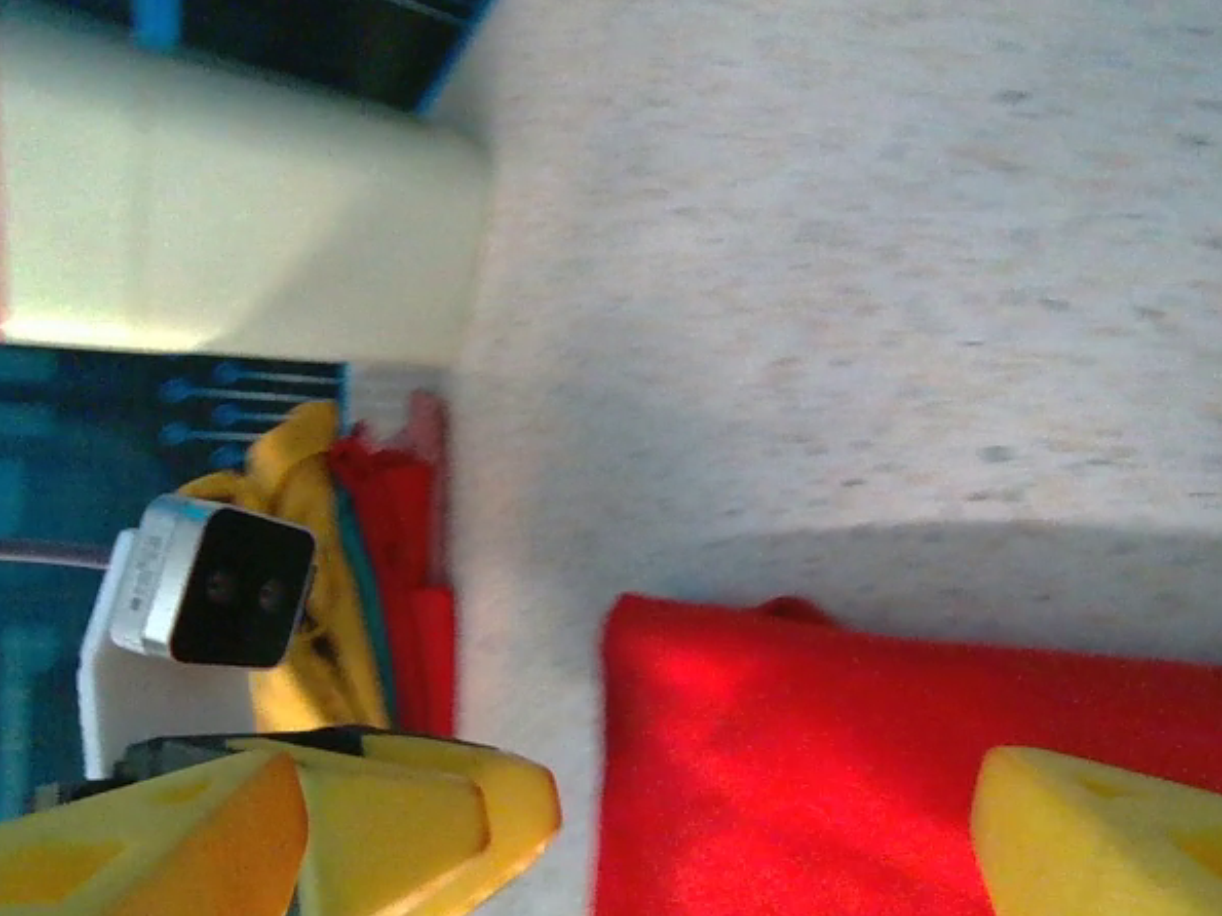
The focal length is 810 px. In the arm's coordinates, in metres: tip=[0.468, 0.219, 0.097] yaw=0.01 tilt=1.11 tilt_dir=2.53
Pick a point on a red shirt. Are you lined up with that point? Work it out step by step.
Red shirt: pixel (890, 771)
Where the gripper would land if lowered straight down: (1016, 722)
Gap right in the picture ~ -0.022 m
Gap up in the picture ~ -0.012 m
Picture right, in the arm's axes = (cos(yaw), sin(yaw)) = (cos(0.01), sin(0.01)) = (1.000, 0.010)
Picture up, in the arm's axes = (-sin(yaw), cos(yaw)) = (-0.010, 1.000)
Move = gap right * picture right + gap up * picture up = -0.022 * (1.000, 0.010) + (-0.012) * (-0.010, 1.000) = (-0.022, -0.012) m
New position = tip + move = (0.468, 0.219) + (-0.022, -0.012) = (0.446, 0.207) m
Distance to move = sqrt((-0.022)**2 + (-0.012)**2) = 0.025 m
Lined up (within 0.02 m)? 0.025 >= 0.02, so no
